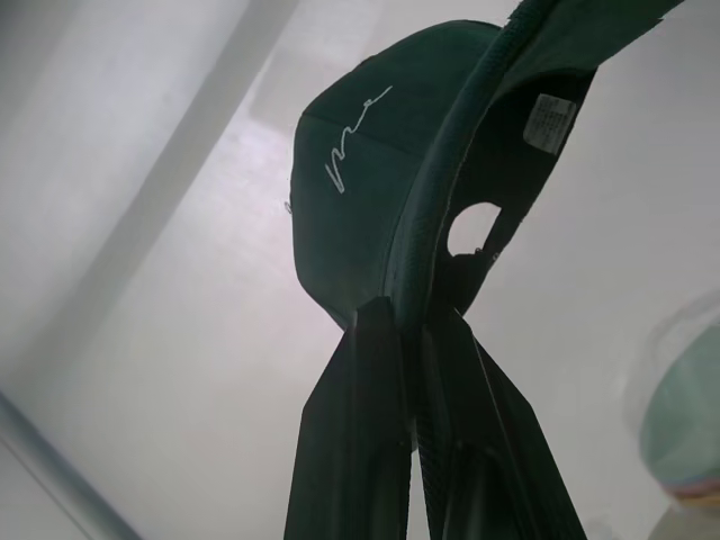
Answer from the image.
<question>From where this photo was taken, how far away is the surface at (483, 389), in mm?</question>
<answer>69 mm.</answer>
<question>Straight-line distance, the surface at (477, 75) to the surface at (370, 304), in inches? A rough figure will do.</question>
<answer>2 in.</answer>
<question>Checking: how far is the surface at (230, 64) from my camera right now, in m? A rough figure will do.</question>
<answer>0.81 m.</answer>
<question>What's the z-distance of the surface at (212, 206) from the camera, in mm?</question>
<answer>807 mm.</answer>
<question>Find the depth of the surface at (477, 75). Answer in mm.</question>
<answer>87 mm.</answer>
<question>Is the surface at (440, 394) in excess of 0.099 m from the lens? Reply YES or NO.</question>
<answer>NO.</answer>
